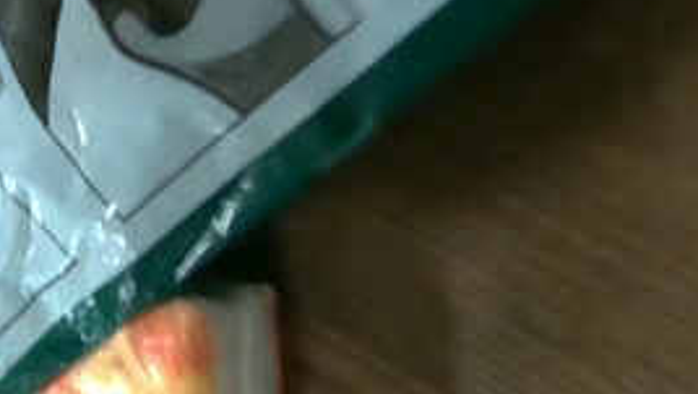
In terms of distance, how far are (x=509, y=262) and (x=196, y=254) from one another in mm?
46

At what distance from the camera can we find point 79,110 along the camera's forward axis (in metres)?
0.107

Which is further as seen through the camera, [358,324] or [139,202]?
[358,324]

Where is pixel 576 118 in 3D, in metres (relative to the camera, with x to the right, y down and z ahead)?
(0.031, -0.010, 0.123)

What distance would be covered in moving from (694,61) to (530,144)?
0.075 feet

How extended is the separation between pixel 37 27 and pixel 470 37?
56 millimetres

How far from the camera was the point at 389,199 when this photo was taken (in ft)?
0.427

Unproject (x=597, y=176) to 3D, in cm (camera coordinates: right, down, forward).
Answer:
(3.4, -0.3, 12.2)

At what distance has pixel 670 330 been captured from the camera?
11.9 centimetres

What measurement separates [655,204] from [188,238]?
63 millimetres

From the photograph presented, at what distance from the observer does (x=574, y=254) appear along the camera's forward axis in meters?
0.122

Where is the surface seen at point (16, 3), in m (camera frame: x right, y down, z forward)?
(-0.046, -0.027, 0.114)

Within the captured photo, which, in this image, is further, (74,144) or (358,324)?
(358,324)

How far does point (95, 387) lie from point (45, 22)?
0.050 metres

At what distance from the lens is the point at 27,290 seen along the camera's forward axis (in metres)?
0.108

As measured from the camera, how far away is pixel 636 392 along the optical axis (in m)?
0.120

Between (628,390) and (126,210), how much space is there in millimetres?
72

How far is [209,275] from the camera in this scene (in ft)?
0.436

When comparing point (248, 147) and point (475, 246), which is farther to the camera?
point (475, 246)

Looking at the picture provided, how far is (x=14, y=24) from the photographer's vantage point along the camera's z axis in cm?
11.3

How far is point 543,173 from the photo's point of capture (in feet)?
0.407
